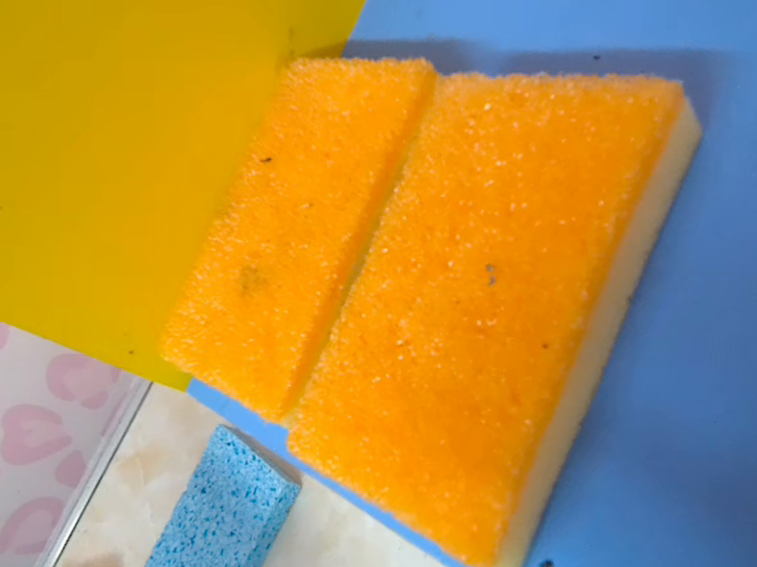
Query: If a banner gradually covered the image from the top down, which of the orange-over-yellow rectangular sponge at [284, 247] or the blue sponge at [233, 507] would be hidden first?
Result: The orange-over-yellow rectangular sponge
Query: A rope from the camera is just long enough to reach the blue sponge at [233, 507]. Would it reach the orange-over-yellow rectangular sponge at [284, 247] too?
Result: Yes
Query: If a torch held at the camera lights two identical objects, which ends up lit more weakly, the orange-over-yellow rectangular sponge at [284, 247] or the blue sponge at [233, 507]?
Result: The blue sponge
